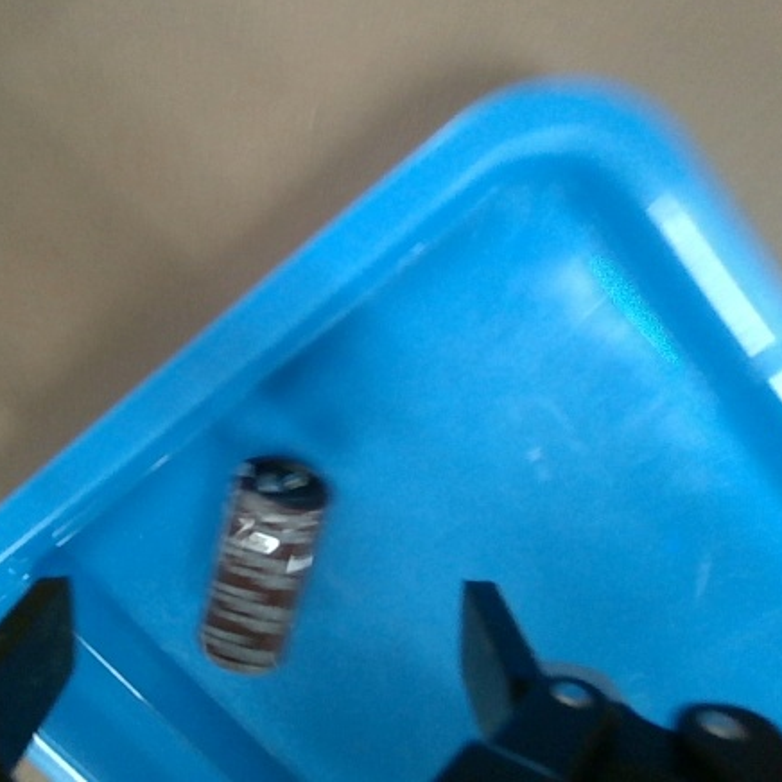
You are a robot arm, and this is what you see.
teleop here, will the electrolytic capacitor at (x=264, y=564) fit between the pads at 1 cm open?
no
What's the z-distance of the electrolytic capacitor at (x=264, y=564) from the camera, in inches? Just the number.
8.0
